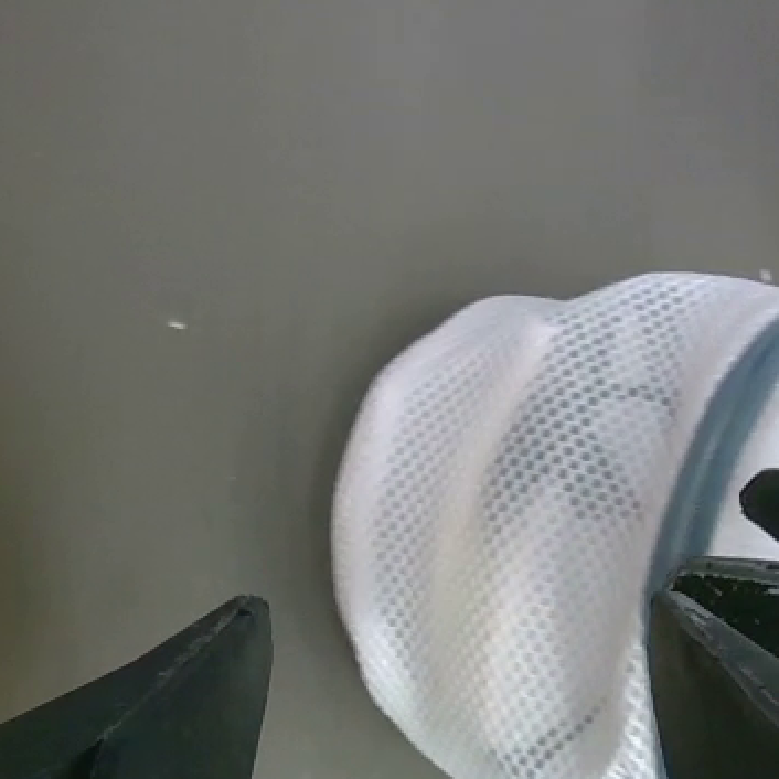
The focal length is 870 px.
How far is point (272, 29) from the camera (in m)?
0.303
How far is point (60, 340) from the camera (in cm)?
26.5
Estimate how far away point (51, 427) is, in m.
0.263
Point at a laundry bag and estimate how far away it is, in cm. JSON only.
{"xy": [550, 453], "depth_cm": 24.0}
